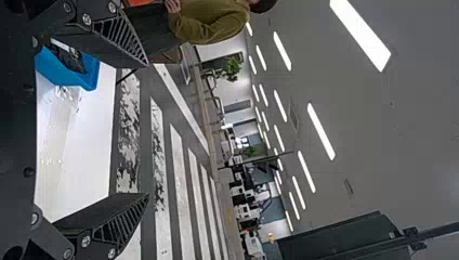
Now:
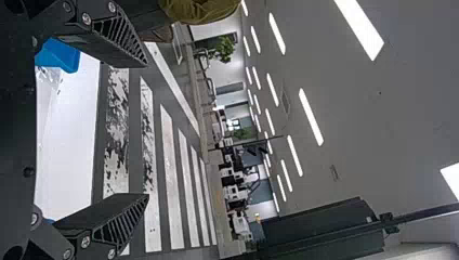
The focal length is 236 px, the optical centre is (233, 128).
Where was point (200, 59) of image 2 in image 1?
[208, 78]
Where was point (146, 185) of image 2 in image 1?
[157, 205]
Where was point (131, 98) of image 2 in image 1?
[142, 118]
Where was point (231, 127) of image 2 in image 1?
[240, 145]
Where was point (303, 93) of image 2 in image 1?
[312, 107]
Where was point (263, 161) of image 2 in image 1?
[274, 179]
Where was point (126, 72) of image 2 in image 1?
[137, 93]
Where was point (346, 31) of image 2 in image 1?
[352, 45]
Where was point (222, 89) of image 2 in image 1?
[230, 107]
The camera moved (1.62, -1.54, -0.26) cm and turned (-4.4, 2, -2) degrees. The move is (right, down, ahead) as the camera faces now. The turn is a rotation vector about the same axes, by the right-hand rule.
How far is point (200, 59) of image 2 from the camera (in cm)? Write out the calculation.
Same point in image 1: (208, 78)
Lens distortion: small
With the camera's turn undone = (208, 78) rotated by (4.4, -2, 2) degrees = (201, 57)
Parallax in y = 57 - 59 = -2 px, too small to triangulate
Estimated depth ≈ 871.1 cm
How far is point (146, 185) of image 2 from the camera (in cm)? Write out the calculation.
Same point in image 1: (157, 205)
Lens distortion: small
With the camera's turn undone = (157, 205) rotated by (4.4, -2, 2) degrees = (147, 183)
Parallax in y = 183 - 185 = -2 px, too small to triangulate
Estimated depth ≈ 271.3 cm
